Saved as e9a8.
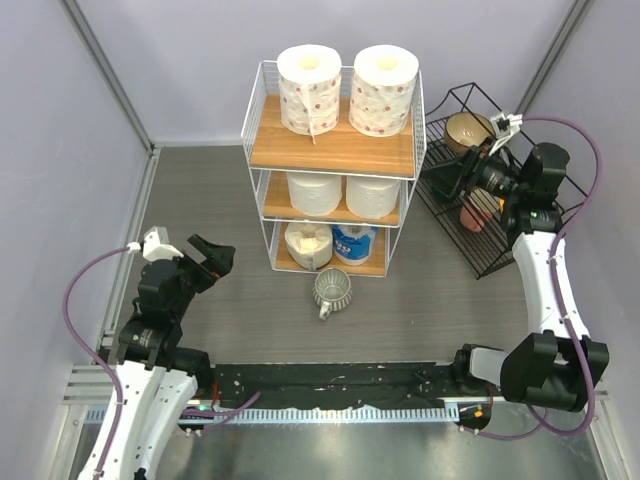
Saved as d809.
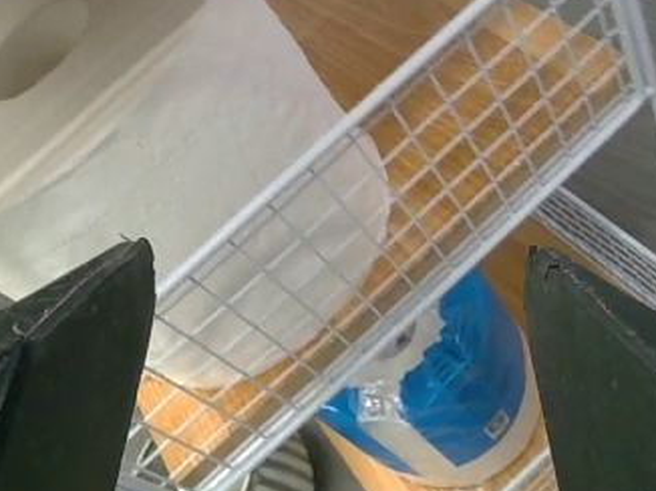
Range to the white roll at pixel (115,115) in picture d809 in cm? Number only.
17.4
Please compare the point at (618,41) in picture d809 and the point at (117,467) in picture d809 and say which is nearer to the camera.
point at (117,467) in picture d809
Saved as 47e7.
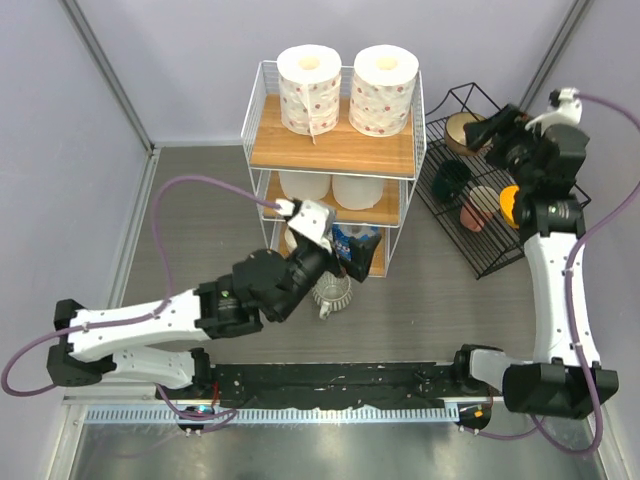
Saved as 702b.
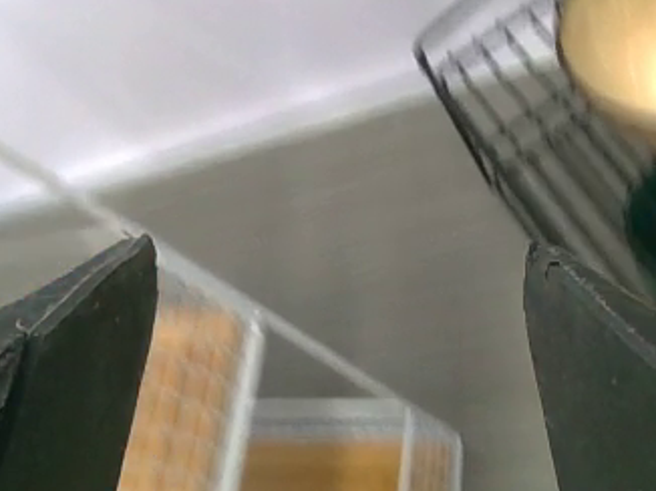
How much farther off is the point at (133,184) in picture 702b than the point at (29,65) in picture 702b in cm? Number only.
10.9
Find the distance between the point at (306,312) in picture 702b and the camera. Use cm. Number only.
64.6
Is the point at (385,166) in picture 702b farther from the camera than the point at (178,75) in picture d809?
yes
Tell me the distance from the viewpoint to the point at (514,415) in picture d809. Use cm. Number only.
41.3
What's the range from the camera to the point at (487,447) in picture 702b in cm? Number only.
52.6
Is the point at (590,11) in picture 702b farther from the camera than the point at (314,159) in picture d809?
yes
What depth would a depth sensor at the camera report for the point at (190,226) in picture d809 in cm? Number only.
19.7
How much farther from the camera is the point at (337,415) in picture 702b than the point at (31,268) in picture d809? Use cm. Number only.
40.0
